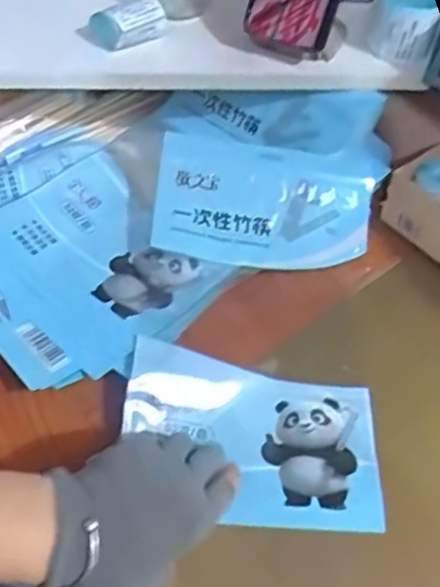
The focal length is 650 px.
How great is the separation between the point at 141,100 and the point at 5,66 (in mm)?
163

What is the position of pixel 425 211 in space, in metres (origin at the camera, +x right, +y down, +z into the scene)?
(0.191, -0.076, 0.609)

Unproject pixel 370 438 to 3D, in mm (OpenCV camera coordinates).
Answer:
(117, 114, 508)

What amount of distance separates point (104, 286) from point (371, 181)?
26.0cm

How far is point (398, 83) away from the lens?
606 millimetres

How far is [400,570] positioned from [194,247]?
1.163 feet

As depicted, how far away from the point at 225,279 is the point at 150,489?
23.4 centimetres

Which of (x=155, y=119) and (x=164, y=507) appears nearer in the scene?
(x=164, y=507)

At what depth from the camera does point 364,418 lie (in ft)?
1.69

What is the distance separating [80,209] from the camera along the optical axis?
60.5 centimetres

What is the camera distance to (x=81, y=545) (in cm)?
34.3

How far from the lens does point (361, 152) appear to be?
603mm

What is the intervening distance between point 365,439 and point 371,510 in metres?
0.06

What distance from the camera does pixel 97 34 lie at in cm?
59.3

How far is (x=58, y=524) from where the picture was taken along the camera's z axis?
1.129ft

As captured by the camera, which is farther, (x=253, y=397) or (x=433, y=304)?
(x=433, y=304)

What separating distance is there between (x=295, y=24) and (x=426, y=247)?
23.8 centimetres

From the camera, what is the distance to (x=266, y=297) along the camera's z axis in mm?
594

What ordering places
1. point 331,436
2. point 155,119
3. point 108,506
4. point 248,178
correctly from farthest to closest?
point 155,119, point 248,178, point 331,436, point 108,506

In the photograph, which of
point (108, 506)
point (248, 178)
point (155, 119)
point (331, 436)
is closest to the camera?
point (108, 506)

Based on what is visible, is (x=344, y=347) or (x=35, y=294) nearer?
(x=35, y=294)

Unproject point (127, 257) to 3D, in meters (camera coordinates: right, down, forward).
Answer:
(-0.082, -0.032, 0.574)

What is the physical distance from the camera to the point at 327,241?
23.24 inches
